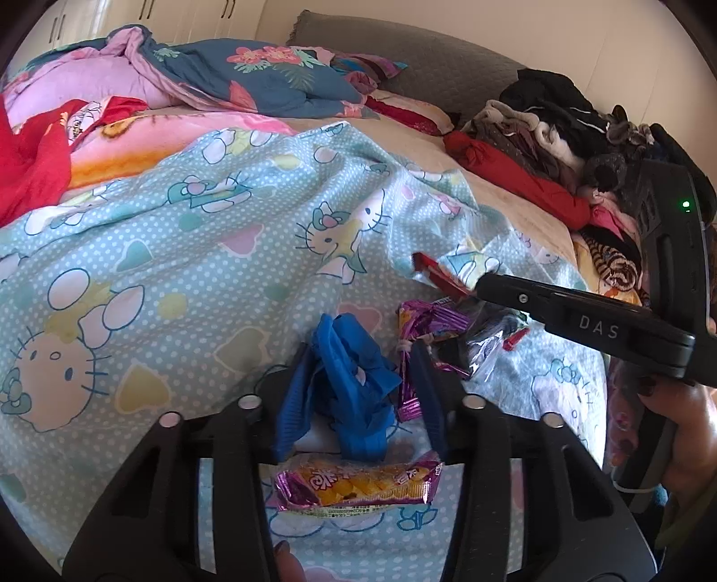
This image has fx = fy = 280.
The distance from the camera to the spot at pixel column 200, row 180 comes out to 21 cm.
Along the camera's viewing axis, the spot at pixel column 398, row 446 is 12 cm out.
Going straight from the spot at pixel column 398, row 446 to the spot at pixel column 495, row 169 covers 78 cm.
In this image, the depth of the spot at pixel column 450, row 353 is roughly 17 cm.
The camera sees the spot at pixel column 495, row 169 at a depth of 67 cm.
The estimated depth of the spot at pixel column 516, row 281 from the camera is 15 cm.
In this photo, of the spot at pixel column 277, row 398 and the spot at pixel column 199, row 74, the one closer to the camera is the spot at pixel column 277, row 398.
